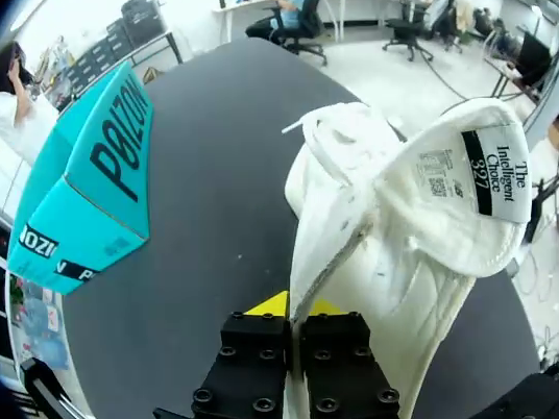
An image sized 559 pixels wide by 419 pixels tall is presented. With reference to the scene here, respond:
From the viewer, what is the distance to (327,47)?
2.096 meters

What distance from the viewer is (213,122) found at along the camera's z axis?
0.368 metres

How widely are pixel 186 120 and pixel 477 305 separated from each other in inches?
21.93

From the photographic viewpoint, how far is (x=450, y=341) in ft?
0.488

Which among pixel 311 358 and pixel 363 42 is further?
pixel 363 42

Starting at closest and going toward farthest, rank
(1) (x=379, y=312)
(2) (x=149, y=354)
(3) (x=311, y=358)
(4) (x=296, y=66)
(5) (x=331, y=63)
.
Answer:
(3) (x=311, y=358) < (1) (x=379, y=312) < (2) (x=149, y=354) < (4) (x=296, y=66) < (5) (x=331, y=63)

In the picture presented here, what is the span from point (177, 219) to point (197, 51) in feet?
9.831

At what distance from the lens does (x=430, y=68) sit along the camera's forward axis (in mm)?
1715

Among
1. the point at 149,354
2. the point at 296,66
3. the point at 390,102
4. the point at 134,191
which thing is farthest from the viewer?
the point at 390,102

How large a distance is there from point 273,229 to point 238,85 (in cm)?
35.2

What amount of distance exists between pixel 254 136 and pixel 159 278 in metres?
0.247

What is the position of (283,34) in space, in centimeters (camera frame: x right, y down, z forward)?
(-0.8, -164.9, 160.3)

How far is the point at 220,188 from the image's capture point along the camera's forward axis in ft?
0.951

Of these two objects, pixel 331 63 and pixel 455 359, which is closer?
pixel 455 359

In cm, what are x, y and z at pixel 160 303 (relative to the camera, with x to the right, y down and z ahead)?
(-15.0, 11.5, 22.6)

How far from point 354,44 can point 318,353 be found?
3.122 meters

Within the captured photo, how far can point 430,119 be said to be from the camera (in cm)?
130.8

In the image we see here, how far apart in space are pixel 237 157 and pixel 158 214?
0.473 ft

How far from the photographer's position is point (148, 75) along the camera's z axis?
1784 millimetres

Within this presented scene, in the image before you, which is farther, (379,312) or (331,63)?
(331,63)

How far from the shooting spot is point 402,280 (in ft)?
0.446

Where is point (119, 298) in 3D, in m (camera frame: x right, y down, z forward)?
(-0.234, 0.126, 0.236)

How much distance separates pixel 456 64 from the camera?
5.895 ft
